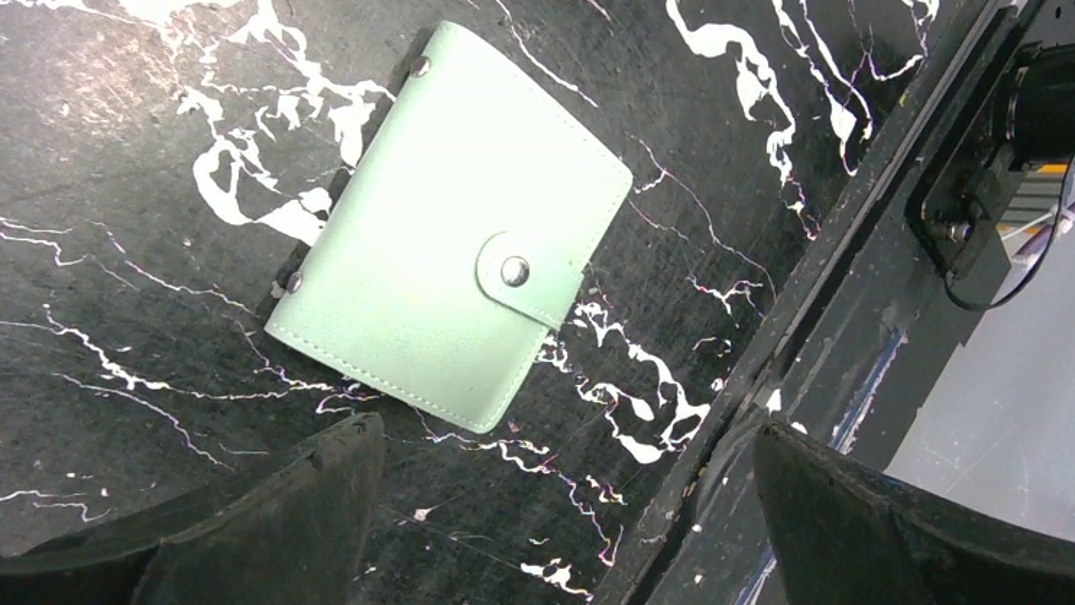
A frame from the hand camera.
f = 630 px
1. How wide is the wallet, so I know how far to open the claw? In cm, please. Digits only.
7.9
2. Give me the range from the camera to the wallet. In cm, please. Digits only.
18.8
